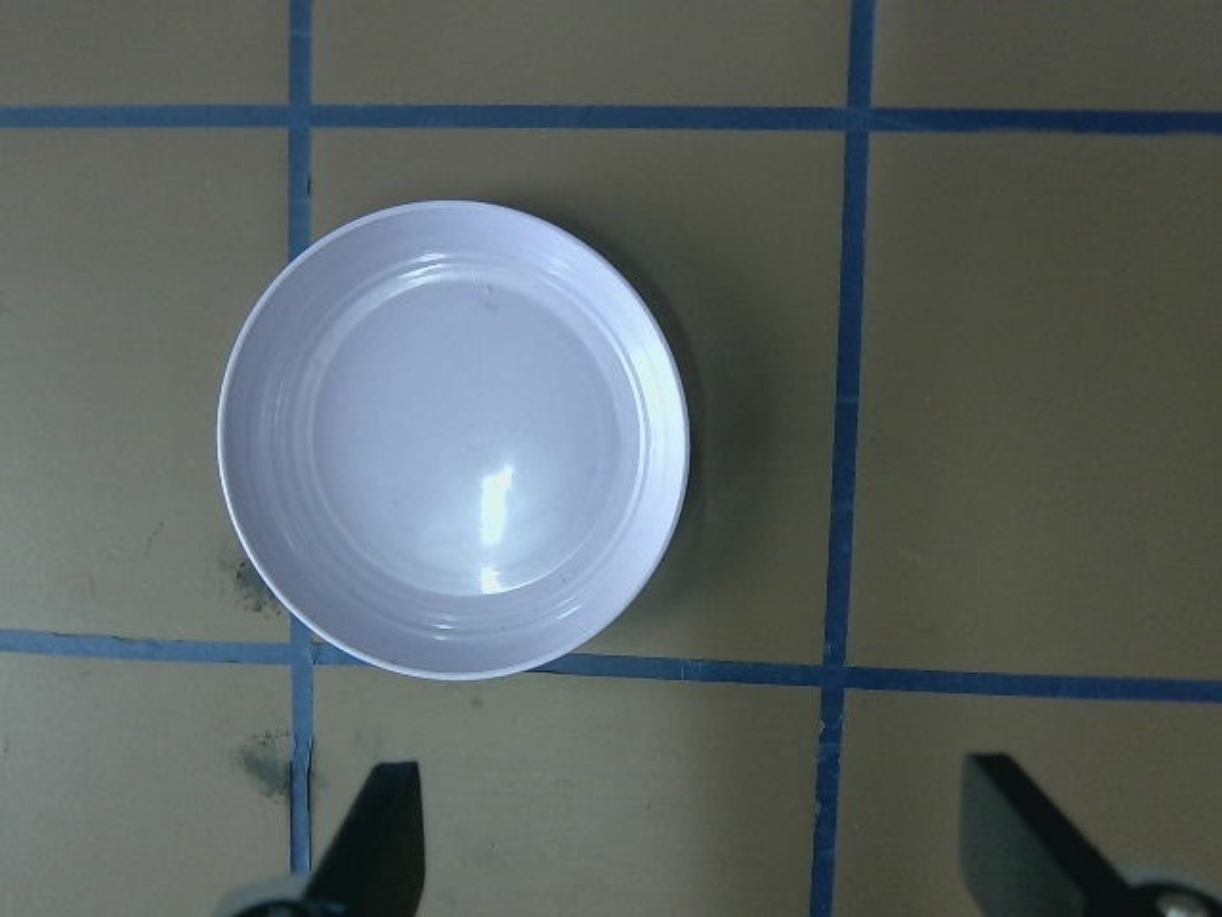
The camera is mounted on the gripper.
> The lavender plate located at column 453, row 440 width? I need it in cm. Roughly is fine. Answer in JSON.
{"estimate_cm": 20}
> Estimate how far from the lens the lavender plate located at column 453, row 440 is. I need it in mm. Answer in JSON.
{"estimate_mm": 392}
